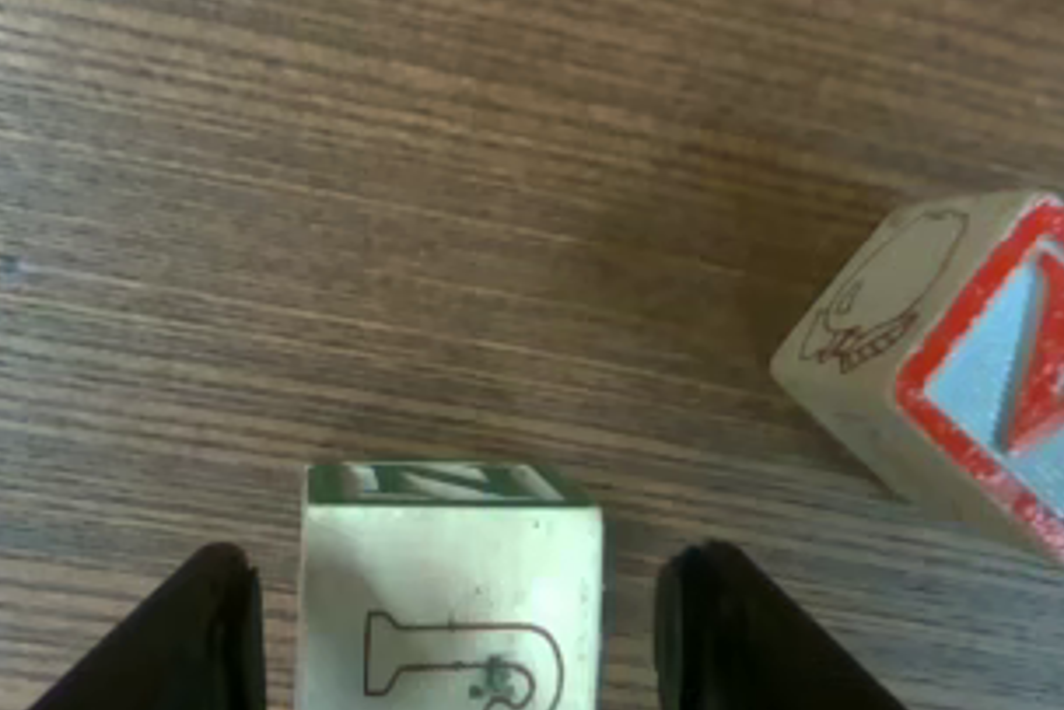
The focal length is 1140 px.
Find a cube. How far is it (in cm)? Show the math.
Pixel: (449, 582)
Opposite edges: (299, 641), (600, 641)
Size in pixels = 600 − 299 = 301 px
Real size ≈ 3.0 cm
Depth = focal length × real size / size in pixels = 1140 × 3.0 / 301 = 11.4 cm
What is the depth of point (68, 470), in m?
0.136
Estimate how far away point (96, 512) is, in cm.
13.6
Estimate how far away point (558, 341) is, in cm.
14.6
